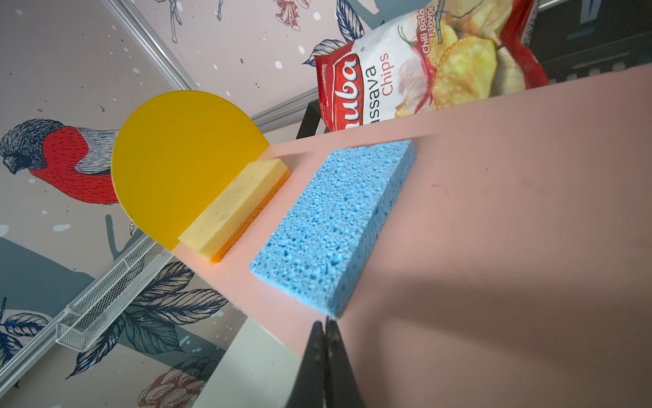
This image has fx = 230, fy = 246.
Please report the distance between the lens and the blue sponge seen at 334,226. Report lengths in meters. Somewhere near 0.140 m.
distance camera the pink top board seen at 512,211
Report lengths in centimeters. Roughly 10.6 cm.
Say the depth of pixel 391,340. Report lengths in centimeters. 9.6 cm.
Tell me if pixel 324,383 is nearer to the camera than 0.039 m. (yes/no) No
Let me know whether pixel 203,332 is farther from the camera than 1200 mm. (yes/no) No
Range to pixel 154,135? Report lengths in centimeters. 26.7 cm or so.
